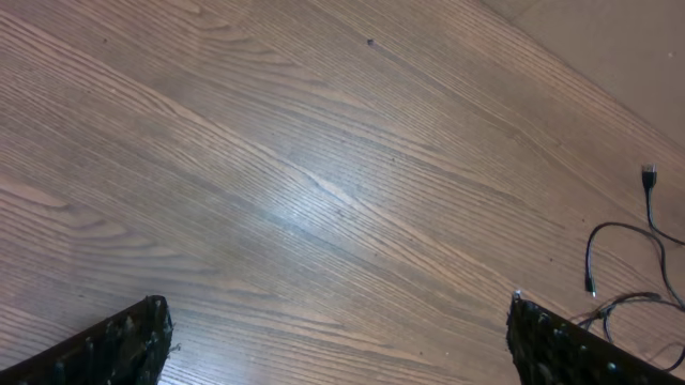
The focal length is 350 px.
The picture puts point (652, 245) at a depth of 0.618 m.
Point (216, 245) and point (410, 35) differ in depth, and the closer of them is point (216, 245).
From the look of it, point (445, 64) is 0.529 m from the camera.
Measured in 3D, the distance from point (445, 64) to point (375, 272) is 0.329 m.
Ranking point (542, 348) and point (55, 191) by depth, the farther comes out as point (55, 191).
The z-distance from the camera to point (375, 272) is 0.481 m.
